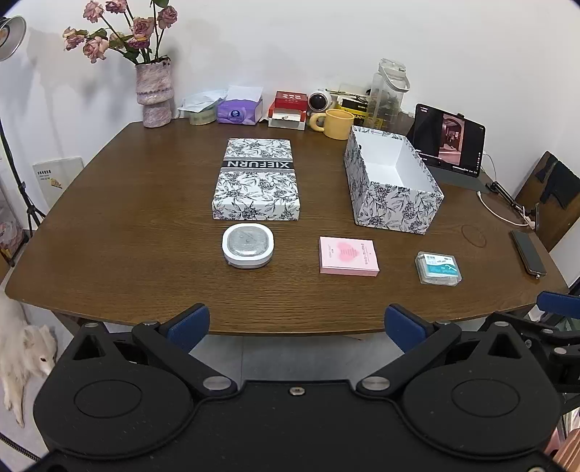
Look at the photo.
What's the camera depth reading for the pink card box @ (343, 256)? A rough figure will do.

43 cm

What is the distance between the pink card box @ (343, 256) and the white box @ (395, 192), measured point to point? A rough figure will do.

15 cm

How long is the pink card box @ (343, 256) please? A rough figure will do.

10 cm

